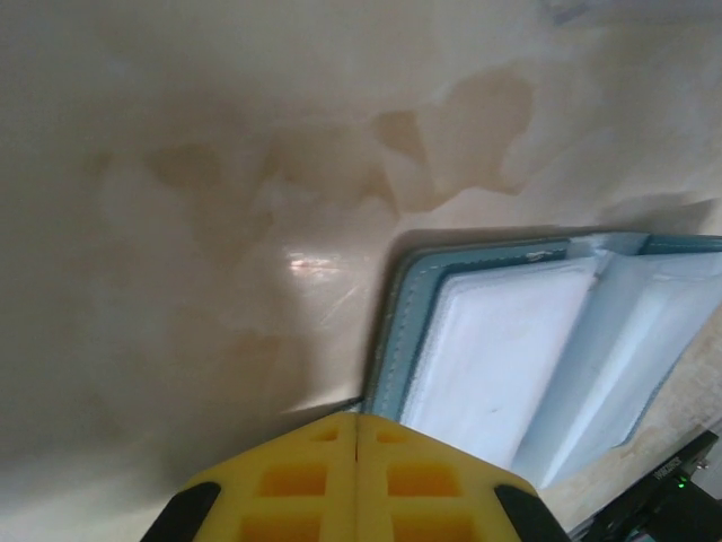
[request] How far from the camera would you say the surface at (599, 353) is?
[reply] 13.8 cm
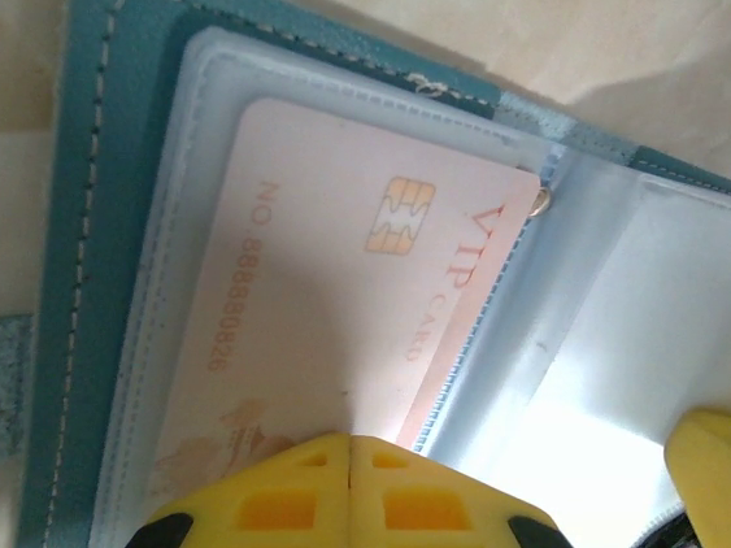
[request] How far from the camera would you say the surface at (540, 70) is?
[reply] 8.6 cm
